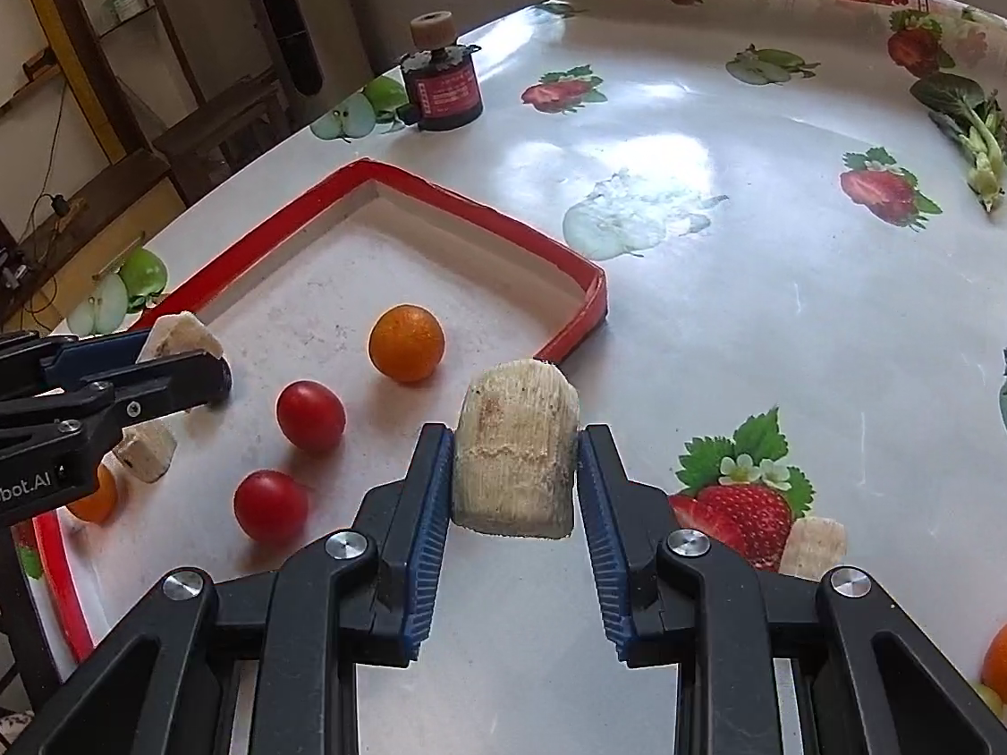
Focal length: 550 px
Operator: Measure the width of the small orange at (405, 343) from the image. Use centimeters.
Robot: around 3.4 cm
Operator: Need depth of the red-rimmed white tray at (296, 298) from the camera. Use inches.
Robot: around 12.2 in
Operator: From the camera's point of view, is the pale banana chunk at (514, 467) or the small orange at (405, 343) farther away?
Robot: the small orange
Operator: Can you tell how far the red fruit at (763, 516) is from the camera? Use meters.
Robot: around 0.185 m
